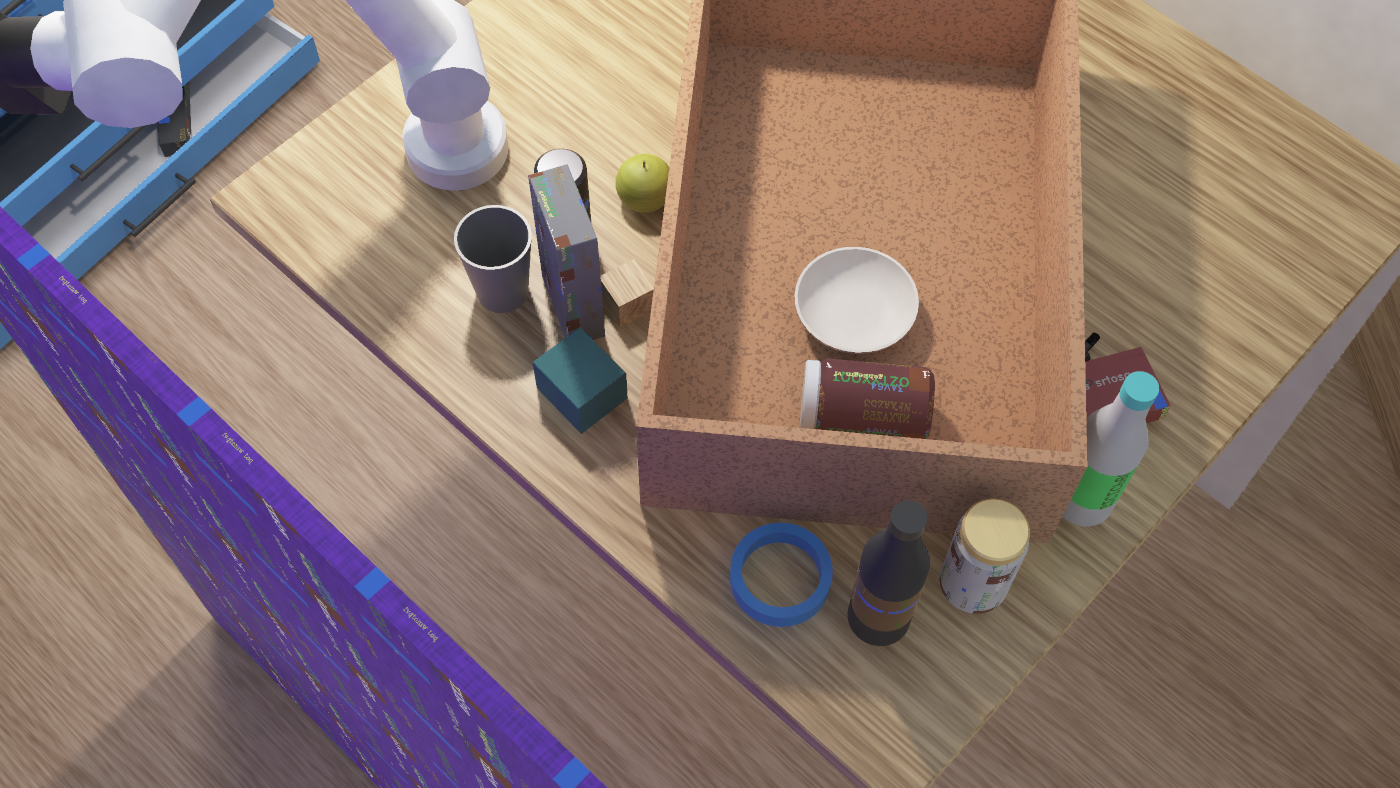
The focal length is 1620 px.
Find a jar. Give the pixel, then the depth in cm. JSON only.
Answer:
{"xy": [868, 398], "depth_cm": 156.7}

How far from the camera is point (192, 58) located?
8.936 feet

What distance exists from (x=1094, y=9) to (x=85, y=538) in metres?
1.643

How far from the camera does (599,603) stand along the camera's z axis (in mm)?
2414

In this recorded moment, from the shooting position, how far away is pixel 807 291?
1.689 m

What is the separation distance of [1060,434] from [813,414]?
0.237 m

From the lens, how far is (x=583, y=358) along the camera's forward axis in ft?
5.273

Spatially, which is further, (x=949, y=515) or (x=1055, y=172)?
(x=1055, y=172)

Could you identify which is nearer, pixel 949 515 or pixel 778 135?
pixel 949 515

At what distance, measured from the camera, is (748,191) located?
1.768 m

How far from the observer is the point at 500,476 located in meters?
2.512

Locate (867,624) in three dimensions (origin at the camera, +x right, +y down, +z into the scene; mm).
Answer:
(154, 212, 1488)

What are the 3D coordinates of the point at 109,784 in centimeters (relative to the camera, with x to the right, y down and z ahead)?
(-83.0, 54.9, 227.8)

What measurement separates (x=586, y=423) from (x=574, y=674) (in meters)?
0.838

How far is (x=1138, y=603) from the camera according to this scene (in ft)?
7.951

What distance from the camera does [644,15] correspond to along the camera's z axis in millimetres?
1890

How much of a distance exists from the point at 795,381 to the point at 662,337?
0.215 metres

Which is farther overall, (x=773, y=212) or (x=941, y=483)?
(x=773, y=212)
